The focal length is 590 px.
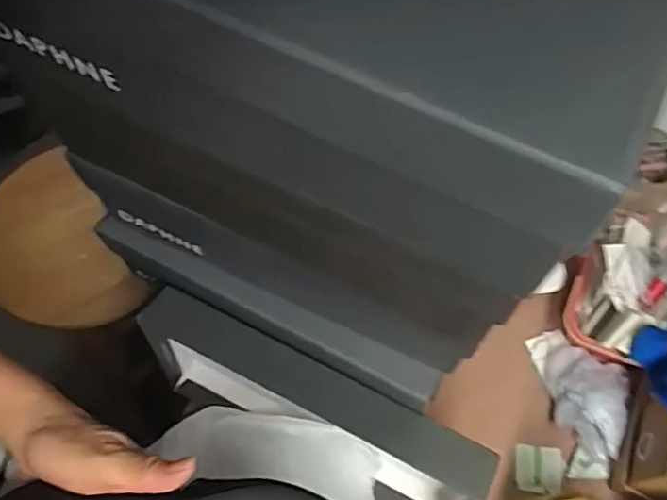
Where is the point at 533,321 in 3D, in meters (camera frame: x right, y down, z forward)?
(0.219, 0.078, 0.640)

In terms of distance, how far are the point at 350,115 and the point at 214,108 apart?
72 mm

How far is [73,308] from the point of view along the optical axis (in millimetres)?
754

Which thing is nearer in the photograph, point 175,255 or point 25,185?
point 175,255

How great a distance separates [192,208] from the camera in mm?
373

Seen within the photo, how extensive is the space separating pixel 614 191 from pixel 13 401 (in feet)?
1.173

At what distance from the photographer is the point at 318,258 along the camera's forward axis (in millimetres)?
336

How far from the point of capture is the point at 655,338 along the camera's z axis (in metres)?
0.529

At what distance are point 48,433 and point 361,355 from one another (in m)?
0.210

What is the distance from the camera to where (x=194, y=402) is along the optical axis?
0.607 metres

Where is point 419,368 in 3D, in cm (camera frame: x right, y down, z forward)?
(6.4, 8.8, 43.5)

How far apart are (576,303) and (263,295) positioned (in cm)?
34.0

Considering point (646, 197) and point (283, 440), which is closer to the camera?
point (283, 440)

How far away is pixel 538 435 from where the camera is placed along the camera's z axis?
0.593 meters

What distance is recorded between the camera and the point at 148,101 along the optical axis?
279mm

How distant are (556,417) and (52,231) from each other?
66.2 cm

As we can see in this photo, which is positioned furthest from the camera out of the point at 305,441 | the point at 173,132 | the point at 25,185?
the point at 25,185

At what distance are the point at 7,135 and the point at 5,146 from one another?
0.085ft

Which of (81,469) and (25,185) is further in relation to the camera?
(25,185)

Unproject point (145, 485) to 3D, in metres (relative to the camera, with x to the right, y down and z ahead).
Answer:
(-0.108, 0.136, 0.342)

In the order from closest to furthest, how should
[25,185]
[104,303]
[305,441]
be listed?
[305,441] → [104,303] → [25,185]

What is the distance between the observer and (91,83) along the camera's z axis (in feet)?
0.956

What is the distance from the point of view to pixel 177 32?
0.217 metres
